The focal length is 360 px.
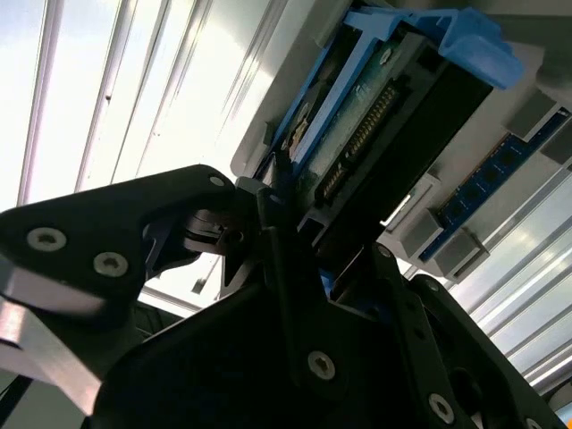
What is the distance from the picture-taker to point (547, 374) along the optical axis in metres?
0.384

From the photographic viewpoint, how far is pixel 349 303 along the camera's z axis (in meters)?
0.117

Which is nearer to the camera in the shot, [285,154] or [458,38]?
[458,38]

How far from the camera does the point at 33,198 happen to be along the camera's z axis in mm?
295

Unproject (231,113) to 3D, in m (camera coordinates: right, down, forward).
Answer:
(-0.036, -0.070, 0.247)

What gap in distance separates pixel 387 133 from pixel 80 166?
0.830ft

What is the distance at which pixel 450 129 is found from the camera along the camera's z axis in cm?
9.8

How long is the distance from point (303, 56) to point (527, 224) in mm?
226

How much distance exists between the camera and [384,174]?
0.106m

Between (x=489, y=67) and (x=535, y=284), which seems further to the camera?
(x=535, y=284)

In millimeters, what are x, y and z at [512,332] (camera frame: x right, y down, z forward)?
(230, 121, 354)

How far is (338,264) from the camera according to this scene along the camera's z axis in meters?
0.123

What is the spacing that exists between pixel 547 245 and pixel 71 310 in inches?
13.86

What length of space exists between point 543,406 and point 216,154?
9.05 inches

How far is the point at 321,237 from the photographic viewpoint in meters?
0.118

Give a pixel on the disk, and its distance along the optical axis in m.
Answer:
[375, 116], 0.104 m

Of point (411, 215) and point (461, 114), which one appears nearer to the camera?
point (461, 114)

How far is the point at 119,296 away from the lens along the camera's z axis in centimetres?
6.3
